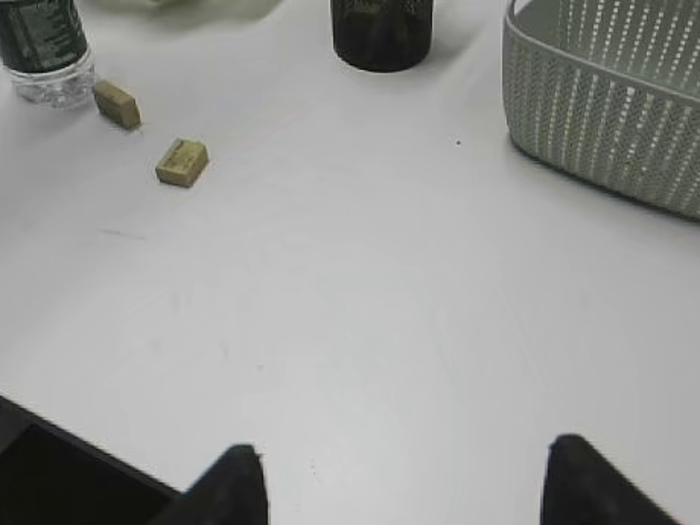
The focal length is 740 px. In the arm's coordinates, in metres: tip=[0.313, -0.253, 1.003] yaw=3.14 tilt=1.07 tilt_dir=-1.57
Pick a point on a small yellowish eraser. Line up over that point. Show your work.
Small yellowish eraser: at (184, 163)
Spot straight below the gripper: below the picture
Error right in the picture ~ -0.137 m
Error up in the picture ~ 0.327 m
Picture right, in the arm's axes = (cos(yaw), sin(yaw)) = (cos(3.14), sin(3.14)) = (-1.000, 0.002)
Picture up, in the arm's axes = (-sin(yaw), cos(yaw)) = (-0.002, -1.000)
Move = error right * picture right + error up * picture up = -0.137 * (-1.000, 0.002) + 0.327 * (-0.002, -1.000) = (0.136, -0.327) m
Target = tip + move = (0.313, -0.253) + (0.136, -0.327) = (0.449, -0.580) m
Distance to move = sqrt(0.136**2 + (-0.327)**2) = 0.354 m
Lined up already (within 0.02 m)? 0.354 >= 0.02, so no
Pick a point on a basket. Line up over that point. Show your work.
Basket: at (680, 105)
Spot straight below the gripper: below the picture
Error right in the picture ~ 0.158 m
Error up in the picture ~ 0.298 m
Picture right, in the arm's axes = (cos(yaw), sin(yaw)) = (cos(3.14), sin(3.14)) = (-1.000, 0.002)
Picture up, in the arm's axes = (-sin(yaw), cos(yaw)) = (-0.002, -1.000)
Move = error right * picture right + error up * picture up = 0.158 * (-1.000, 0.002) + 0.298 * (-0.002, -1.000) = (-0.159, -0.298) m
Target = tip + move = (0.313, -0.253) + (-0.159, -0.298) = (0.154, -0.551) m
Distance to move = sqrt((-0.159)**2 + (-0.298)**2) = 0.338 m
Lined up already (within 0.02 m)? 0.338 >= 0.02, so no
